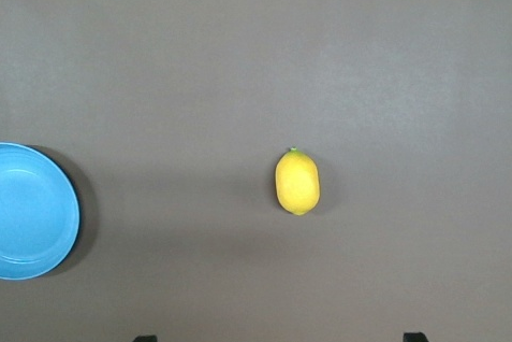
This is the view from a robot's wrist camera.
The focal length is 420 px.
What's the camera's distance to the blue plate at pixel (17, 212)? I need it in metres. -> That's 0.605 m.
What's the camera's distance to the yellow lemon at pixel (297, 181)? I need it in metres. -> That's 0.551 m.
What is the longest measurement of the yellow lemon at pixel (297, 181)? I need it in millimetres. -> Probably 91 mm.
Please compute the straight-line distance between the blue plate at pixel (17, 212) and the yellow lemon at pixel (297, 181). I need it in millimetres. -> Close to 420 mm.
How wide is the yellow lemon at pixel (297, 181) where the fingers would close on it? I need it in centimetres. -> 6.1 cm, roughly.
